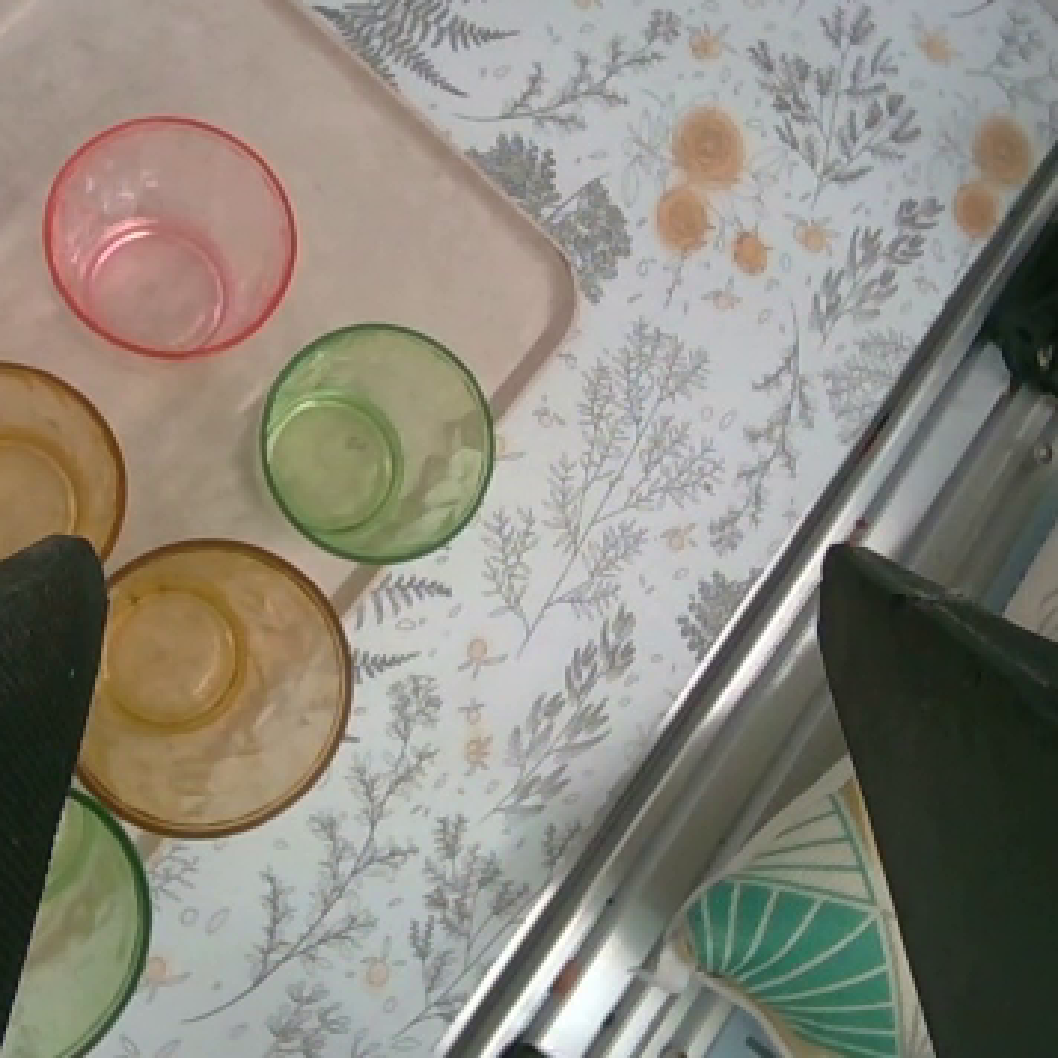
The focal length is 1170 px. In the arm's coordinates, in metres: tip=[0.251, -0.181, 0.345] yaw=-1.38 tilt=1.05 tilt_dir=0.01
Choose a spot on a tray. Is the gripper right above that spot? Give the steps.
Tray: pixel (144, 13)
Going straight down, the gripper lands at: (256, 585)
Gap right in the image ≈ -0.041 m
Gap up in the image ≈ 0.239 m
Image right, in the arm's axes = (cos(yaw), sin(yaw)) = (cos(-1.38), sin(-1.38)) = (0.190, -0.982)
Image up, in the arm's axes = (-sin(yaw), cos(yaw)) = (0.982, 0.190)
Move = gap right · image right + gap up · image up = -0.041 · (0.190, -0.982) + 0.239 · (0.982, 0.190) = (0.227, 0.086) m
Goal = tip + move = (0.251, -0.181) + (0.227, 0.086) = (0.478, -0.095) m
Distance to move = √(0.227² + 0.086²) = 0.243 m
Lined up (within 0.02 m)? 0.243 ≥ 0.02, so no
